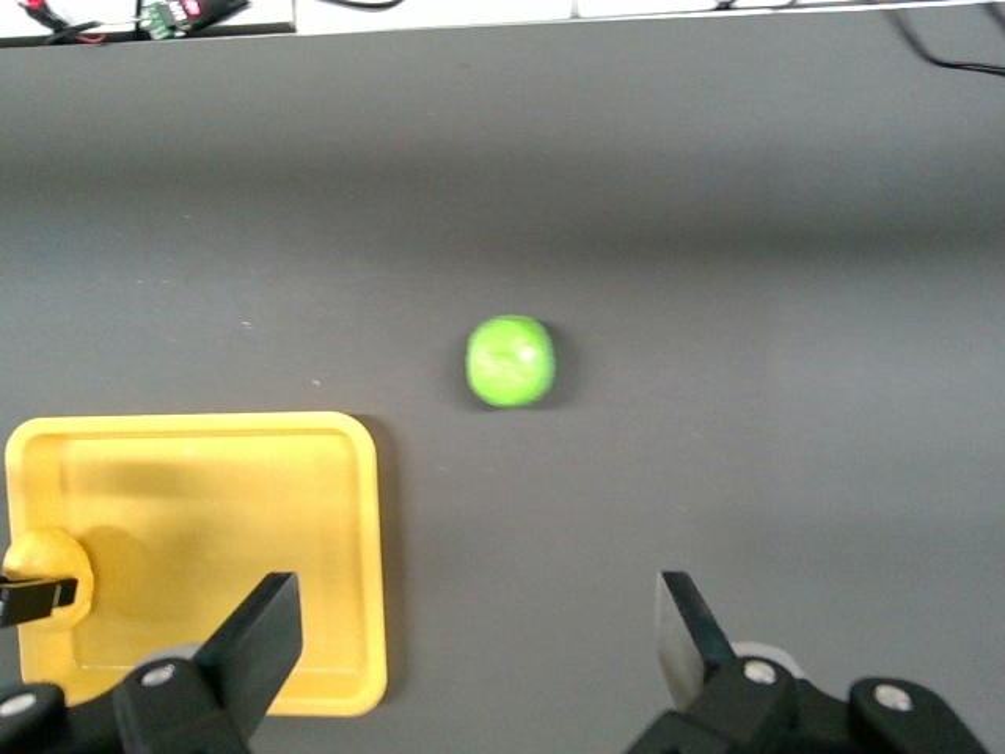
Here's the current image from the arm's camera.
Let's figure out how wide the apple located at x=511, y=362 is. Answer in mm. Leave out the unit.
70
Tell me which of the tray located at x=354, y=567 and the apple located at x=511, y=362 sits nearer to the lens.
apple
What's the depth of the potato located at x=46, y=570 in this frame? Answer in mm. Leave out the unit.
504
